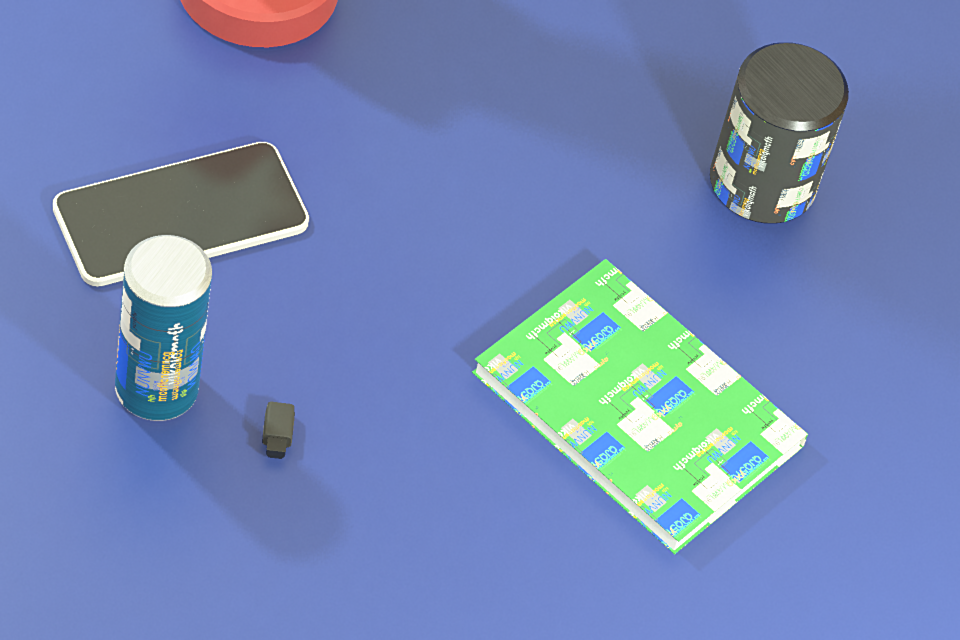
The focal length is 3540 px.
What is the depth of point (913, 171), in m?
2.432
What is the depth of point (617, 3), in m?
2.485
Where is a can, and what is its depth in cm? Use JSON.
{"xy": [162, 327], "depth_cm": 214.7}
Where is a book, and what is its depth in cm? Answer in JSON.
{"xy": [639, 405], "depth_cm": 227.1}
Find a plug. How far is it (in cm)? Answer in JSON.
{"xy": [278, 428], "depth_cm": 222.9}
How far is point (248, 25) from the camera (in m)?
2.397
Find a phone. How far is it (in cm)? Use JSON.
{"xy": [183, 205], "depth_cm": 232.5}
